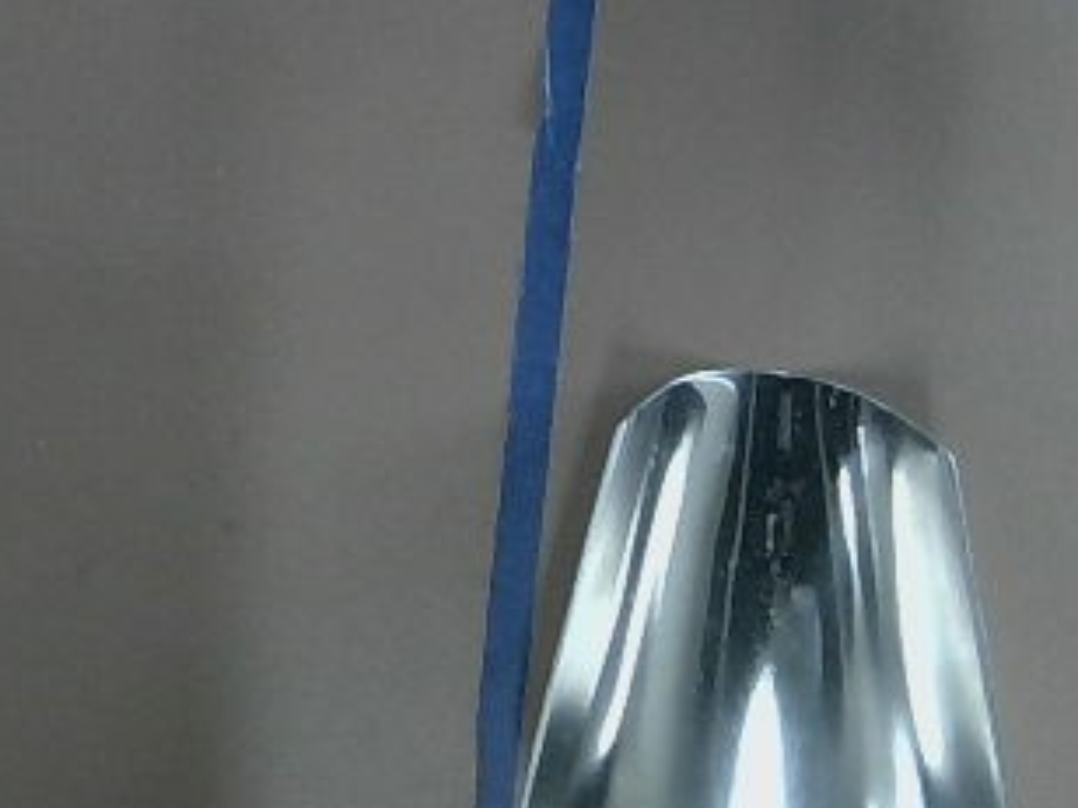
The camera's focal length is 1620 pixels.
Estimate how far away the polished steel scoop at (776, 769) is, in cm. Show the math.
Actual span ≈ 9.9 cm
Endpoints: (526, 769), (1002, 769)
Span in the image = 1002 - 526 = 476 px
Distance = focal length * actual span / span in the image = 1620 * 9.9 / 476 = 33.7 cm
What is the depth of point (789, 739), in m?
0.334
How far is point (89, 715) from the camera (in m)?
0.349
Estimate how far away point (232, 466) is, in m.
0.348
